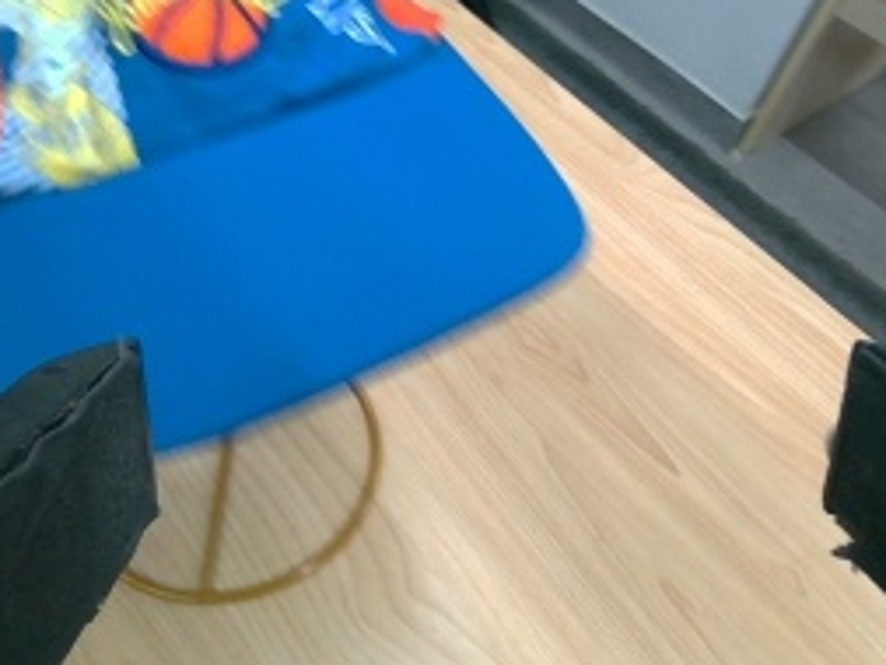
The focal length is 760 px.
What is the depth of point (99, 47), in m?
0.173
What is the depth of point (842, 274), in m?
1.420
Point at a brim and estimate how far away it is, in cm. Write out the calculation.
Pixel: (302, 246)
Edge pixels: (225, 137), (315, 394)
Apparent span = √((315 − 225)² + (394 − 137)²) = 272 px
Actual span ≈ 6.2 cm
Distance from the camera = focal length × actual span / apparent span = 760 × 6.2 / 272 = 17.3 cm
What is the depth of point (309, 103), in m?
0.177
